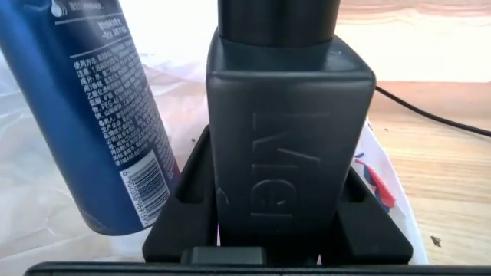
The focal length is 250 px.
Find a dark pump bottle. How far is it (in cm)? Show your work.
Position in the image: (290, 80)
Edge pixels: (210, 118), (364, 118)
Size in pixels = 364 − 210 = 154 px
True size ≈ 3.5 cm
Distance from the camera = focal length × true size / size in pixels = 250 × 3.5 / 154 = 5.7 cm
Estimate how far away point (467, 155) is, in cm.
21.8
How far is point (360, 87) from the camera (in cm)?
5.3
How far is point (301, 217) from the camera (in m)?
0.075
